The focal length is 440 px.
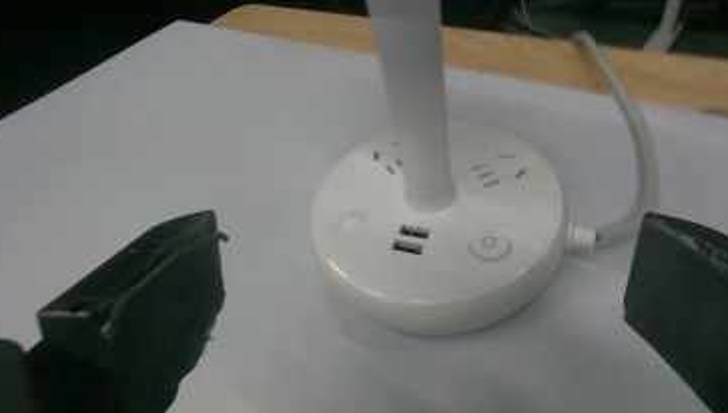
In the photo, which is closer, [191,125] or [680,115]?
[680,115]

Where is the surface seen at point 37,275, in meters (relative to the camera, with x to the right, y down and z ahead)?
(-0.192, 0.041, 0.261)

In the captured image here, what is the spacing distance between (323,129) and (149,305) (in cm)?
25.2

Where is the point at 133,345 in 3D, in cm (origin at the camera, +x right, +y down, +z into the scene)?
(-3.2, 1.9, 6.2)

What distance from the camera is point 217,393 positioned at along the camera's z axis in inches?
7.34

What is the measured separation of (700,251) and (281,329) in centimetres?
16.9

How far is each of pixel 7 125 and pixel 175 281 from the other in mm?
467

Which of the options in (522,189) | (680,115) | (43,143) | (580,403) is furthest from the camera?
(43,143)

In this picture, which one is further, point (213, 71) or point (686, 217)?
point (213, 71)

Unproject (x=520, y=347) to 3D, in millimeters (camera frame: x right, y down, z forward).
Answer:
(63, 57, 172)

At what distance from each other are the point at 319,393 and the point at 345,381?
1.1 cm

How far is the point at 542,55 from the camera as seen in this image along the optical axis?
35.8 centimetres

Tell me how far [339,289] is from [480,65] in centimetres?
26.1

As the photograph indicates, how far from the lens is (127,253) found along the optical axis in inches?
2.79

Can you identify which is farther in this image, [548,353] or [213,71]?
[213,71]

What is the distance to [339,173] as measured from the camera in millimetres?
224

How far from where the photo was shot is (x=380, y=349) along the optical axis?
184mm

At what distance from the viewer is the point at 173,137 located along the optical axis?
13.44 inches

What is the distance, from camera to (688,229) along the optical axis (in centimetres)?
7.3

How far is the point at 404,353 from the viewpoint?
0.593 feet

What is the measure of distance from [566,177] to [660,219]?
0.164 m

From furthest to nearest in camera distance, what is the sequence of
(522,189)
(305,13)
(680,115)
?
(305,13)
(680,115)
(522,189)

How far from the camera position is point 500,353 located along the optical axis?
0.564 feet
